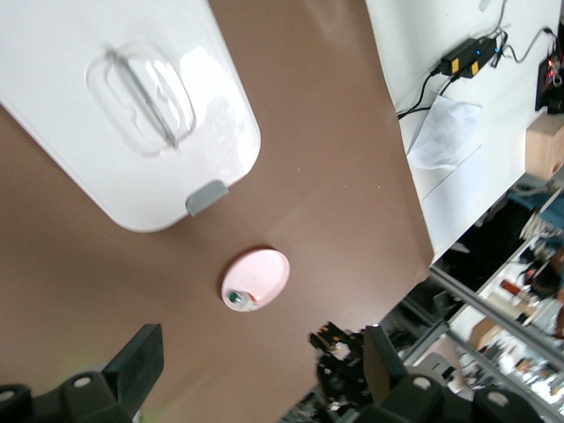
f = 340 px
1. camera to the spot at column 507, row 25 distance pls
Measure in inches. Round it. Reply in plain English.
The camera is 36 in from the spot at column 507, row 25.
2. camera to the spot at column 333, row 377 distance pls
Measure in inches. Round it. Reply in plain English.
The camera is 15 in from the spot at column 333, row 377.
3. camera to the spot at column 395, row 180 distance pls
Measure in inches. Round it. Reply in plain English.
The camera is 39 in from the spot at column 395, row 180.
